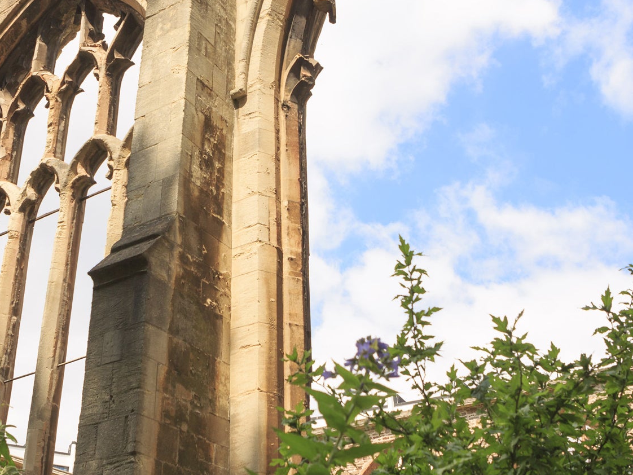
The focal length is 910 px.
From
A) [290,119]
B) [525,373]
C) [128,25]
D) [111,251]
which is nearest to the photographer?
[525,373]

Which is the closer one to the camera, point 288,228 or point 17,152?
point 288,228

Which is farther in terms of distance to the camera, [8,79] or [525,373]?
[8,79]

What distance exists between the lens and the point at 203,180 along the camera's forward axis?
6.27m

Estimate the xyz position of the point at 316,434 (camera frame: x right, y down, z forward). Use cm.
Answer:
(0, 60, 284)

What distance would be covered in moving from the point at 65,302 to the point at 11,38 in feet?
12.4

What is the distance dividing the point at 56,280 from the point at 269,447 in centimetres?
262

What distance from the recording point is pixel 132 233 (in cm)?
586

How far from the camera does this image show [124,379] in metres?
5.12

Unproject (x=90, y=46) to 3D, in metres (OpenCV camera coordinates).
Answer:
(-2.22, -1.88, 8.85)

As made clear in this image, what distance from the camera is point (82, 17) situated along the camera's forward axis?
9.19 metres

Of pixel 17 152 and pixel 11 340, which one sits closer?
pixel 11 340

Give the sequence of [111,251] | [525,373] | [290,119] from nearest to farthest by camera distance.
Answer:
[525,373]
[111,251]
[290,119]

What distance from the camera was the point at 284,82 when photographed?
706cm

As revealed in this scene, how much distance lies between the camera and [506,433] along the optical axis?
2.58 metres

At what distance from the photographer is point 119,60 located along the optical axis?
28.5 ft

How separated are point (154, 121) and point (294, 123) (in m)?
1.13

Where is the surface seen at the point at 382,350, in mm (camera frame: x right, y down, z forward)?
(173, 296, 2425)

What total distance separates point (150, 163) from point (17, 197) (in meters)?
2.94

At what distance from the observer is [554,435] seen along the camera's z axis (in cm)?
258

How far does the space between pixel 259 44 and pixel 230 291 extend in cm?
207

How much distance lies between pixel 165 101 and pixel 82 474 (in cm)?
266

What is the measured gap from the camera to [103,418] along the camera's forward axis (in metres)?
5.10
